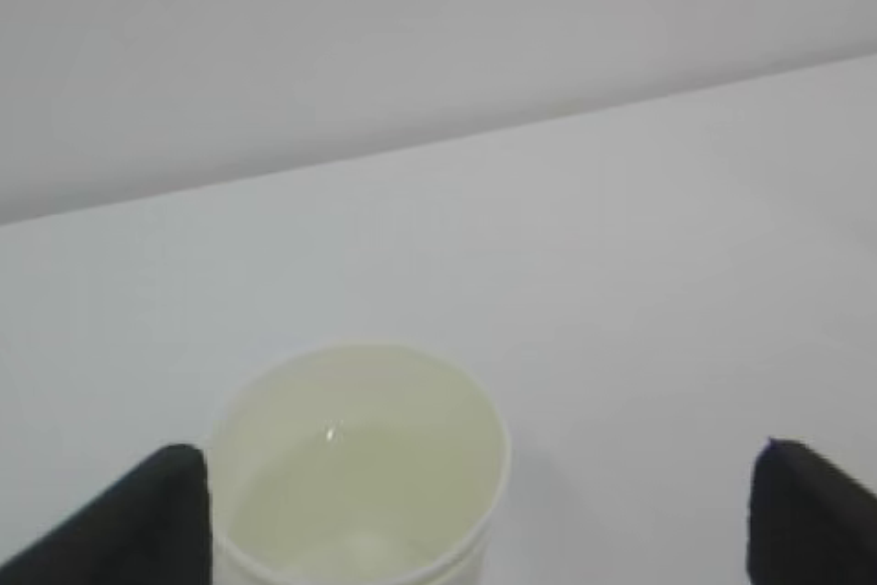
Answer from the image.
am I lined up on the cup to within 50 millimetres
Write 1 for yes and 0 for no.
0
Suppose you drive the end effector forward by 170 millimetres. Would you still come up short of the cup? Write 1 for yes and 0 for no.
0
